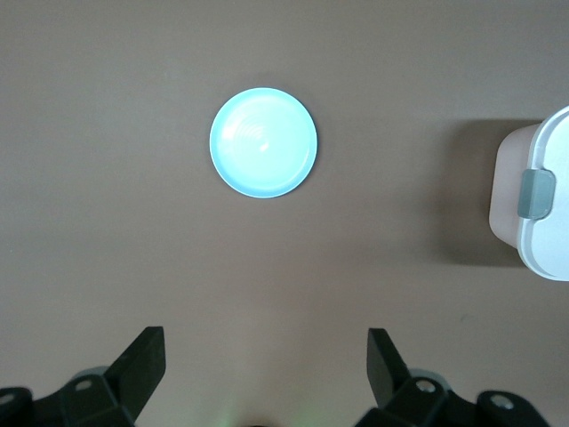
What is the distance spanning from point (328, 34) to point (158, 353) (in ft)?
1.876

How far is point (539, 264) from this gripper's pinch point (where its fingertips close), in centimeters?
46.7

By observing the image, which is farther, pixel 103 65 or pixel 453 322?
pixel 453 322

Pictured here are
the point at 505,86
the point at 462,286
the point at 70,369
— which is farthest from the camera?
the point at 70,369

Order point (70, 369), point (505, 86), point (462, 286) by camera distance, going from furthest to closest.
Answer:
point (70, 369), point (462, 286), point (505, 86)

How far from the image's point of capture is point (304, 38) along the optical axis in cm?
57.3

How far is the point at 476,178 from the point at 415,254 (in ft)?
0.555

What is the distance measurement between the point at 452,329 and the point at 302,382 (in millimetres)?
305

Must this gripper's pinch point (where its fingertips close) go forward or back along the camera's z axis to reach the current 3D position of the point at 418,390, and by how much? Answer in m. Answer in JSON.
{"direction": "back", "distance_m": 0.061}

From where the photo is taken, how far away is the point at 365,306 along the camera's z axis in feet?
2.125

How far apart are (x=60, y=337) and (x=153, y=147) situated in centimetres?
43.5

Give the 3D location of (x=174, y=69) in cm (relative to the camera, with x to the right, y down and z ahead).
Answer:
(-19.4, -25.5, 59.2)

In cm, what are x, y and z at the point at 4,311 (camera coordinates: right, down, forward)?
(-56.7, 18.9, 68.6)

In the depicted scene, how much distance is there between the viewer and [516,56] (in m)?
0.561

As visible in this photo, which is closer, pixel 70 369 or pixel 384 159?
pixel 384 159

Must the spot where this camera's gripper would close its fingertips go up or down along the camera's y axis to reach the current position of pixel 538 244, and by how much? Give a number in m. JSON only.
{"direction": "up", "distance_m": 0.026}

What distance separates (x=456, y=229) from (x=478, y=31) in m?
0.330

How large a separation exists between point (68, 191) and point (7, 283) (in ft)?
0.765

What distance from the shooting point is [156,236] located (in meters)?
0.644

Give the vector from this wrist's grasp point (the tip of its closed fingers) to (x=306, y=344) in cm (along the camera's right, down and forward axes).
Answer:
(4.7, 18.4, 50.3)

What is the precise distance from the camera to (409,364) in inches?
26.13

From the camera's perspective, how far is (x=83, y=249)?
65.6 cm

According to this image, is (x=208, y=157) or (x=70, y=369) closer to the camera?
(x=208, y=157)

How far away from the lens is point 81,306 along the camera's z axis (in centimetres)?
67.6

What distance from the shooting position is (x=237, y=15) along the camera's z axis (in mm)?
572

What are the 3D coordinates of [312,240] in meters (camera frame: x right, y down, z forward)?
(0.046, 0.042, 0.631)

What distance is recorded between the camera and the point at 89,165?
627mm
